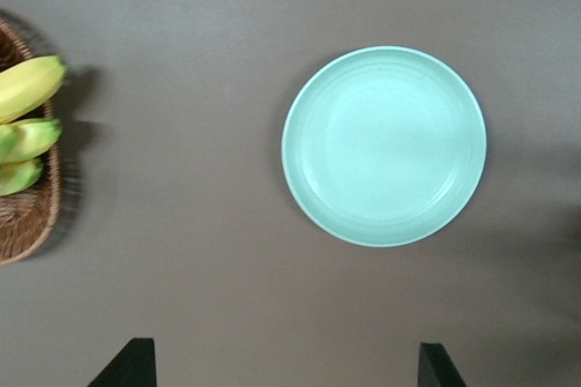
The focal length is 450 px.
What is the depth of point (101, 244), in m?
0.51
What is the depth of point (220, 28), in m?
0.44
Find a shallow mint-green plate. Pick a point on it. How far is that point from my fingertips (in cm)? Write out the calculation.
Where the fingertips would meet: at (287, 367), depth: about 16.4 cm
Shallow mint-green plate: at (385, 140), depth: about 45.9 cm
Forward = object depth - fingertip depth = 45.9 - 16.4 = 29.5 cm
Right of the fingertips: about 8.2 cm
Down from the fingertips: about -12.1 cm
Distance = sqrt(forward^2 + right^2 + down^2) = sqrt(29.5^2 + 8.2^2 + (-12.1)^2) = 32.9 cm
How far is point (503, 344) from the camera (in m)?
0.52
